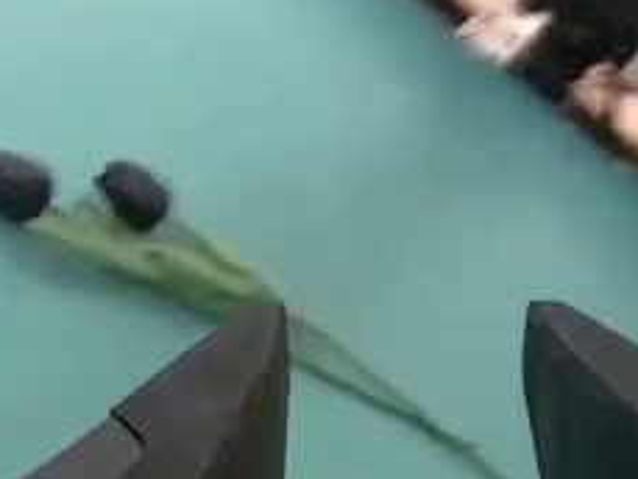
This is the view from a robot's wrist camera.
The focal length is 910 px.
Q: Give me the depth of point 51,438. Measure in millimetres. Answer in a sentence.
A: In camera coordinates, point 51,438 has a depth of 442 mm.
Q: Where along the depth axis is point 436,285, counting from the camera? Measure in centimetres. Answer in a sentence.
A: Point 436,285 sits 61.6 cm from the camera.
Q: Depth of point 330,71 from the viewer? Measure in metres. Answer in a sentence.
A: The z-distance from the camera to point 330,71 is 0.701 m.
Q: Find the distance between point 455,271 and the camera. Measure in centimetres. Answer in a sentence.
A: The estimated depth of point 455,271 from the camera is 63.1 cm.
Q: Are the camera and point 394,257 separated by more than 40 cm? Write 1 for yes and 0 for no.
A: 1
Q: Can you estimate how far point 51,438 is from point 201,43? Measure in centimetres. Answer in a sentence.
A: The straight-line distance between point 201,43 and point 51,438 is 32.4 cm.
